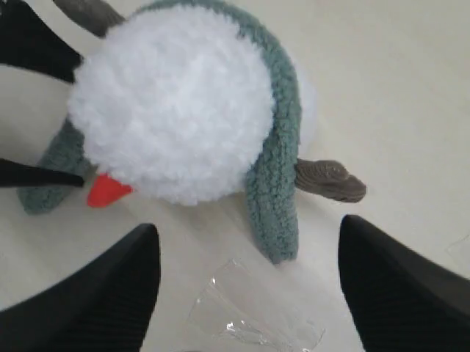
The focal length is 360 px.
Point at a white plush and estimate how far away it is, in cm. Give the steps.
Position in the image: (172, 102)
Edges: (91, 55), (262, 146)
Size in pixels = √((262 − 91)² + (146 − 55)²) = 194 px
Physical size ≈ 9.3 cm
Depth = focal length × physical size / size in pixels = 360 × 9.3 / 194 = 17.3 cm
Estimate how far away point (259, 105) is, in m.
0.180
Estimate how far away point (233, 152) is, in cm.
17.8
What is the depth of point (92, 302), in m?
0.071
